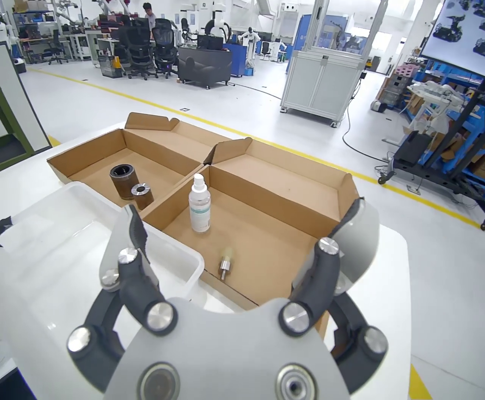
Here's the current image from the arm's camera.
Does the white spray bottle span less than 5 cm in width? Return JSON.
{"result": true}
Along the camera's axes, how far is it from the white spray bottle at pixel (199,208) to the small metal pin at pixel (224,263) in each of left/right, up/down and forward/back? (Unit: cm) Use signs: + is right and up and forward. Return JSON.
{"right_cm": 4.5, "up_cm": -9.7, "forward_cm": -0.9}
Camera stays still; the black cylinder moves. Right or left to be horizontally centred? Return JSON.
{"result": "right"}
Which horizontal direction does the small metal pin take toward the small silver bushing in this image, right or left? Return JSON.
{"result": "left"}
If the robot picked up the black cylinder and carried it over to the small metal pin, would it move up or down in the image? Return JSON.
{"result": "down"}
